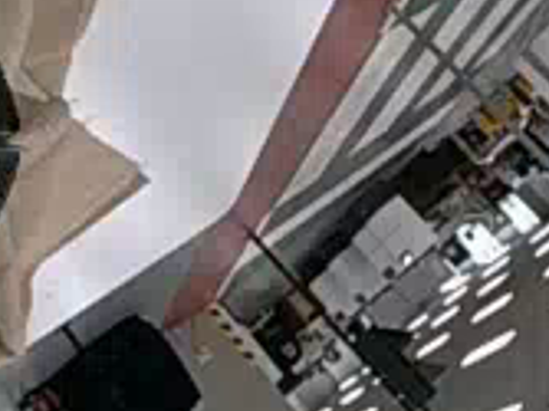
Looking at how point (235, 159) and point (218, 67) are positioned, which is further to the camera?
point (235, 159)

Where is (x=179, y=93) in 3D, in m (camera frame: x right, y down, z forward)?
(-0.088, -0.104, 0.650)

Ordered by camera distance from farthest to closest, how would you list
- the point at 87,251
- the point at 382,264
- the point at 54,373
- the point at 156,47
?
the point at 382,264 > the point at 54,373 > the point at 87,251 > the point at 156,47

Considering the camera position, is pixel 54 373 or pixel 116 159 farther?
pixel 54 373

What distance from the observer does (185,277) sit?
5866mm

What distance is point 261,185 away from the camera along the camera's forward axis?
5057 millimetres

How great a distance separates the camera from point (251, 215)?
18.526ft

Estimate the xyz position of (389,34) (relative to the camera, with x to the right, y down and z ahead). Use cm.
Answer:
(68.7, -103.0, 422.4)

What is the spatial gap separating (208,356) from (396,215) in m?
3.19

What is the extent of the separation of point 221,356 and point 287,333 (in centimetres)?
498.8

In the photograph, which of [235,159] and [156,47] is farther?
[235,159]

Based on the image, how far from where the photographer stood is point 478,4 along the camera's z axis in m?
5.21

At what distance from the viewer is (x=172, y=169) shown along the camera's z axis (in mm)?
793

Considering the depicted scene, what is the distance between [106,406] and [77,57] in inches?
188.85

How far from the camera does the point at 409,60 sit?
5.07 m

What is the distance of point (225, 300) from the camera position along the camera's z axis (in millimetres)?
8447

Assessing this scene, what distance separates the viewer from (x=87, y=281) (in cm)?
89.9

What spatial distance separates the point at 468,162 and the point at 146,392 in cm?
656.3

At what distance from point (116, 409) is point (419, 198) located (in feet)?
20.25

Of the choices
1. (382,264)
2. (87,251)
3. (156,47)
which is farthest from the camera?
(382,264)

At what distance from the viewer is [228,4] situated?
0.58 m

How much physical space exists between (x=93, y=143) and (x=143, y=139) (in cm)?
9.4

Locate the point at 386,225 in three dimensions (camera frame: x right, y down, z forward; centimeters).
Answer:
(141.6, 23.6, 920.1)
